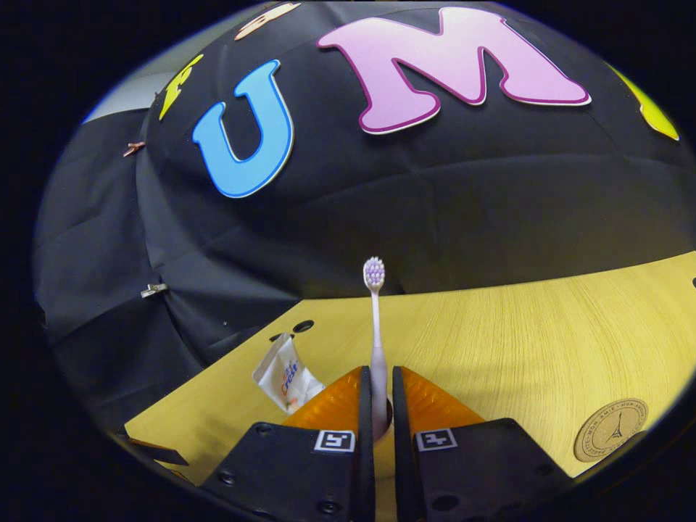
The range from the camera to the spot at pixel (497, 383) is 0.182 m.
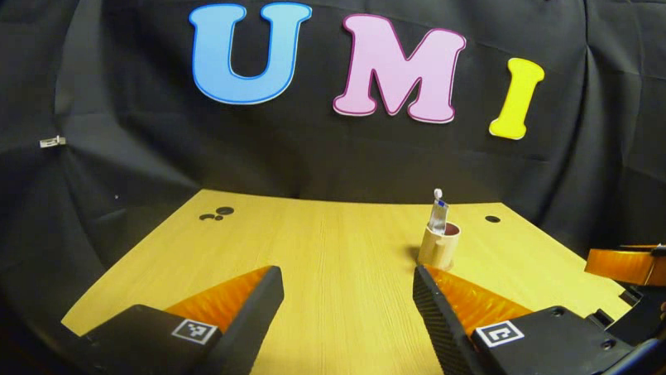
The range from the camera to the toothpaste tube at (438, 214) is 0.474 m.
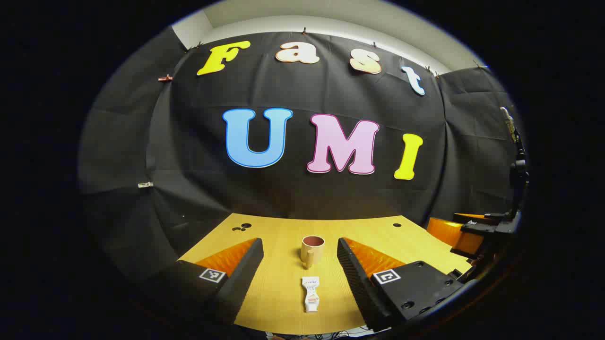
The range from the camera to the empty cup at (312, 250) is 0.383 m.
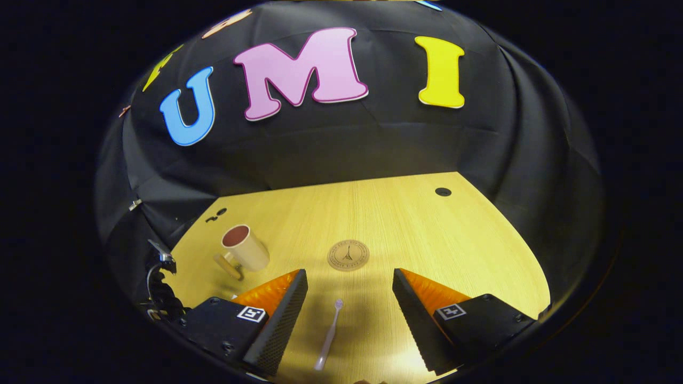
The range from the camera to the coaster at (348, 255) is 0.349 m.
